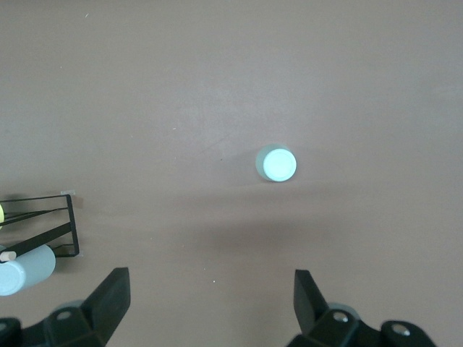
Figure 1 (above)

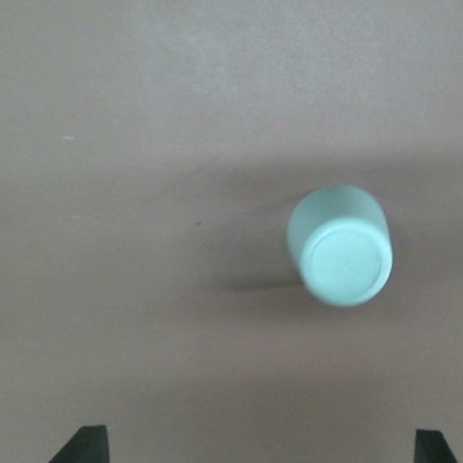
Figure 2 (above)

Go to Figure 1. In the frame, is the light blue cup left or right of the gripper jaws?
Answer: left
